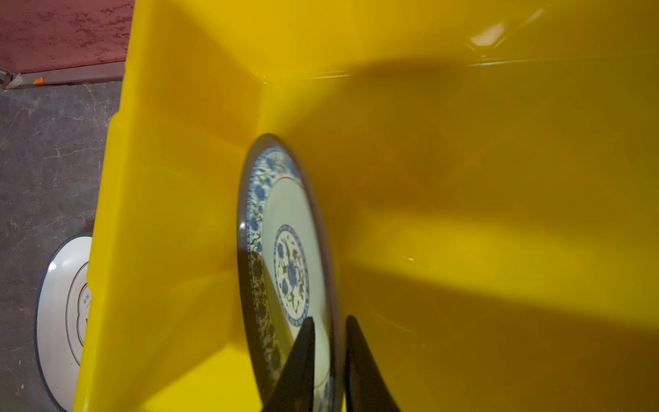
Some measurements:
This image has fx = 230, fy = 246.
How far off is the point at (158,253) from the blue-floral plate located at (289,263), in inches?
3.1 in
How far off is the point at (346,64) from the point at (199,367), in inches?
9.0 in
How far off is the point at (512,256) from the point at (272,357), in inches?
6.2 in
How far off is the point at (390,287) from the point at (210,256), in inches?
5.2 in
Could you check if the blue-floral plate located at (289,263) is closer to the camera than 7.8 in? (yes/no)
Yes
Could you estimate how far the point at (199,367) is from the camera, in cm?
16.8 cm
